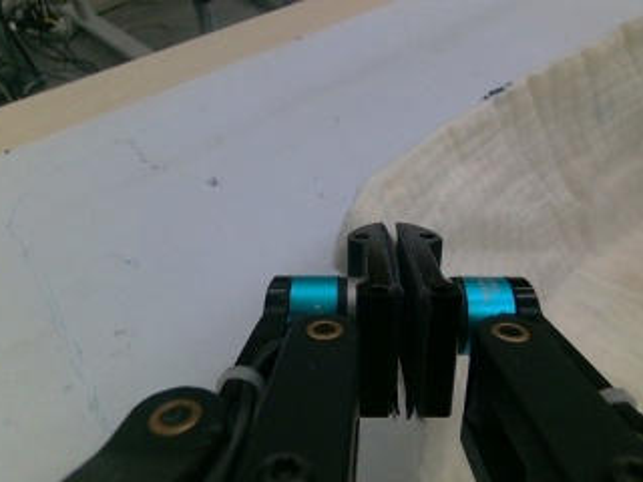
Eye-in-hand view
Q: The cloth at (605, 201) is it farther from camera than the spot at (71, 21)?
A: no
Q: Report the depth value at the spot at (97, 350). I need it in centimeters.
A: Around 18.0 centimeters.
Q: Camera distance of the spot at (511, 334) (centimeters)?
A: The depth is 6.9 centimeters.
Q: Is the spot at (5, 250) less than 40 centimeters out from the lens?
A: yes
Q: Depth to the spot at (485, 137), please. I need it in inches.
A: The depth is 6.8 inches.
